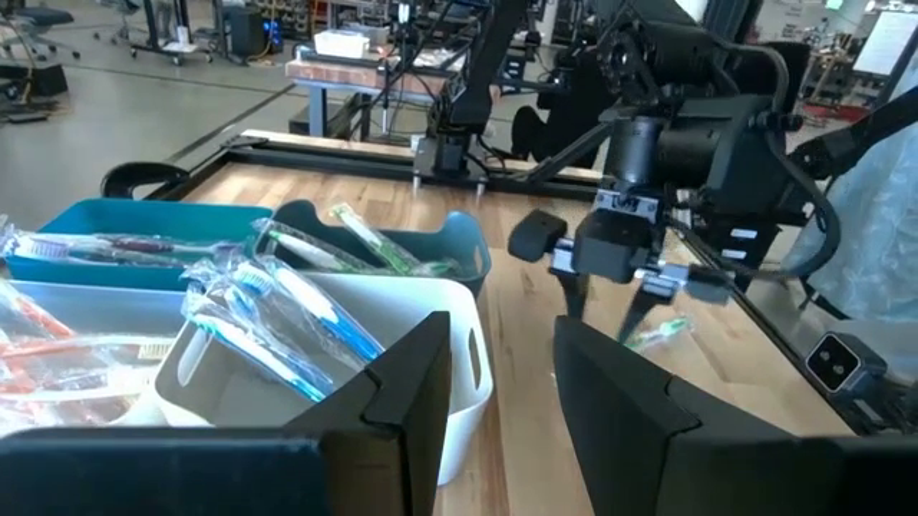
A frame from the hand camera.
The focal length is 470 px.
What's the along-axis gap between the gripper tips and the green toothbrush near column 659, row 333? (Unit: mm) approximately 338 millimetres
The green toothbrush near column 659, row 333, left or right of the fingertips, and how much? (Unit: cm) right 19.7 centimetres
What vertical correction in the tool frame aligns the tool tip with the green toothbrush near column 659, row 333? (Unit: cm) down 18.2 centimetres
